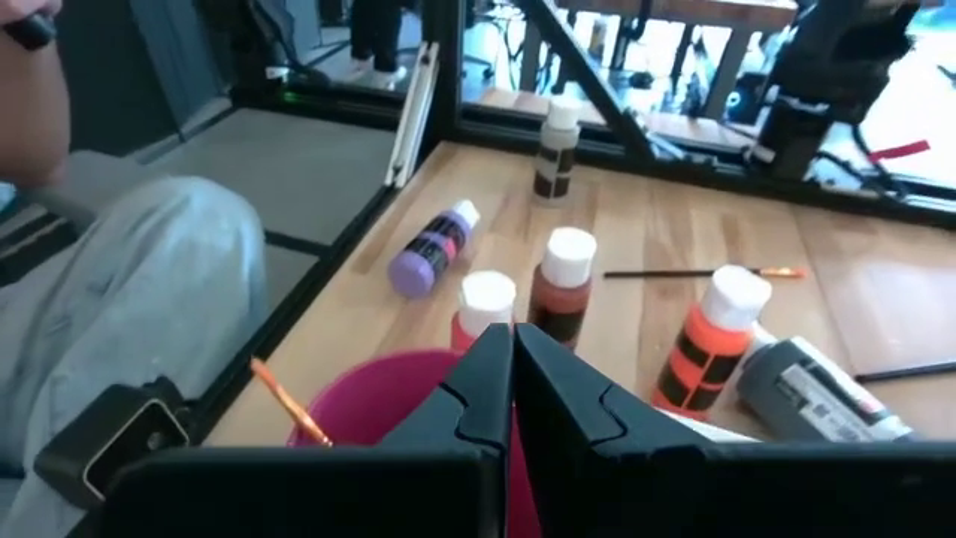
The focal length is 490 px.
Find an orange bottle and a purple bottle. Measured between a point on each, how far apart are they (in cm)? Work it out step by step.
Orange bottle: at (705, 336), depth ≈ 25.1 cm
Purple bottle: at (435, 248), depth ≈ 36.1 cm
Offset across the image ≈ 15.7 cm
Depth offset = 36.1 − 25.1 = 11.0 cm
Straight-line distance = √(offset across the image² + depth offset²) = √(15.7² + 11.0²) = 19.2 cm
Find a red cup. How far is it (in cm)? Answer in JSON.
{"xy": [392, 395], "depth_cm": 16.1}
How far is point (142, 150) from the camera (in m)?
2.07
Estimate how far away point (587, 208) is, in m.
0.47
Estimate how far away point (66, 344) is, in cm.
36.6
